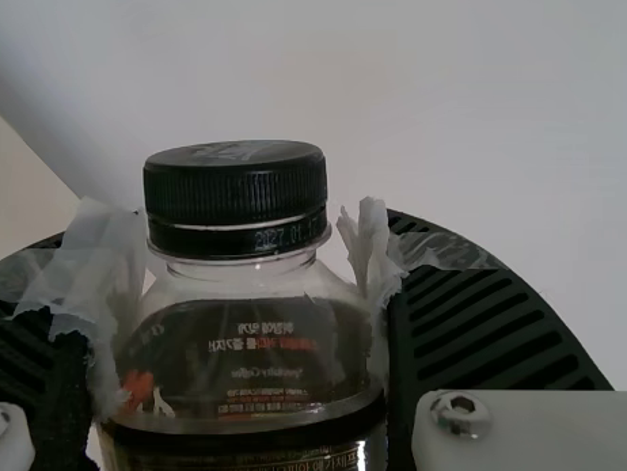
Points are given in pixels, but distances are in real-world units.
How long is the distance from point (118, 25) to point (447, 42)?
0.28 meters

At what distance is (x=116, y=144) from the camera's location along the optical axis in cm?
55.1

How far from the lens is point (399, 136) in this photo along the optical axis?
536 millimetres

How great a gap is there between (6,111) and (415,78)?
399 mm

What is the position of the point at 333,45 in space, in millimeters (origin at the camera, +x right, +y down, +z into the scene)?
(17, -164, 450)

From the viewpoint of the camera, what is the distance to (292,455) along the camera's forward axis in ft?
0.30

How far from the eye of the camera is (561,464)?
0.06m

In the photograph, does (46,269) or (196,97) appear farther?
(196,97)

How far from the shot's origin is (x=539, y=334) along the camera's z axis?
88 millimetres

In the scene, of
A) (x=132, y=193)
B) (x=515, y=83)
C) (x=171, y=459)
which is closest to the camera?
(x=171, y=459)

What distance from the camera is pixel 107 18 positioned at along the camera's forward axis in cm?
42.5

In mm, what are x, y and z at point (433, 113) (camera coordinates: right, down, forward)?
(116, -119, 514)

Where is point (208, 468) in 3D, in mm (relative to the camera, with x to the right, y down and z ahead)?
(-18, 39, 90)

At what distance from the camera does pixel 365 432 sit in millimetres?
97

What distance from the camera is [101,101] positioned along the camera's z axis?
0.50 meters

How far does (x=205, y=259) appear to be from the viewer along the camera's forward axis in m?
0.10

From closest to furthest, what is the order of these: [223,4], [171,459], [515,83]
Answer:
[171,459]
[223,4]
[515,83]

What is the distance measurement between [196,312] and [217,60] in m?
0.41

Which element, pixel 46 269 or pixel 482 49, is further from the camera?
pixel 482 49

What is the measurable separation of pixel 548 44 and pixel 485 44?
0.05 m

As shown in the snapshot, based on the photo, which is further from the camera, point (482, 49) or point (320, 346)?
point (482, 49)

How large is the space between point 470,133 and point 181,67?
11.37 inches

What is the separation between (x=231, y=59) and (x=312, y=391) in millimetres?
417
